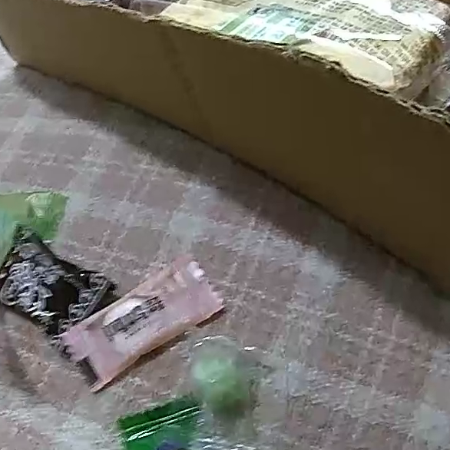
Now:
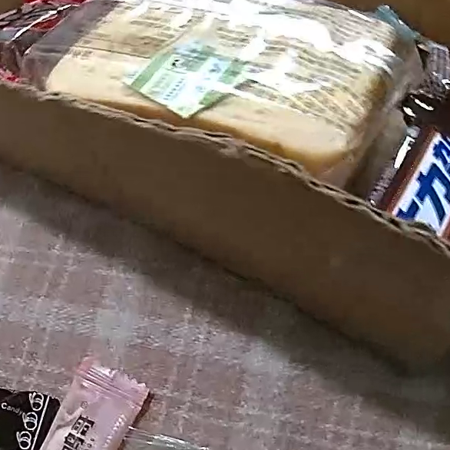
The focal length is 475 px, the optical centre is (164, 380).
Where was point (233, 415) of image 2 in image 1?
[282, 308]
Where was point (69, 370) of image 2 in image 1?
[140, 258]
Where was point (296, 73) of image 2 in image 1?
[355, 25]
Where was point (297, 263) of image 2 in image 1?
[347, 168]
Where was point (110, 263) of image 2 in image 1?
[188, 177]
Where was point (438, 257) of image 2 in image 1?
out of view
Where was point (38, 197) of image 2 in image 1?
[130, 124]
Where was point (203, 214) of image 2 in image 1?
[270, 125]
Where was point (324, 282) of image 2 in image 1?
[370, 188]
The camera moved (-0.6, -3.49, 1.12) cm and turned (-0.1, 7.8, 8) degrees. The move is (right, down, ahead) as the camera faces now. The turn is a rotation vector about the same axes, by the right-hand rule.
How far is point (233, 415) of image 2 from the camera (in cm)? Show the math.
Same point in image 1: (282, 308)
Lens distortion: small
With the camera's turn undone = (282, 308) rotated by (0.1, -7.8, -8) degrees = (205, 298)
Disparity in y = 298 - 415 = -117 px
Pixels from centre = 298 - 380 = -82 px
Depth = (focal length * move down - pixels from centre * move ahead) / disparity = (475 * (-3.49) - (-82) * 1.12) / (-117) = (-1657.75 - (-91.84)) / (-117) = -1565.91 / (-117) = 13.4 cm
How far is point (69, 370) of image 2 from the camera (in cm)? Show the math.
Same point in image 1: (140, 258)
Lens distortion: small
With the camera's turn undone = (140, 258) rotated by (0.1, -7.8, -8) degrees = (57, 264)
Disparity in y = 264 - 370 = -106 px
Pixels from centre = 264 - 380 = -116 px
Depth = (focal length * move down - pixels from centre * move ahead) / disparity = (475 * (-3.49) - (-116) * 1.12) / (-106) = (-1657.75 - (-129.92)) / (-106) = -1527.83 / (-106) = 14.4 cm
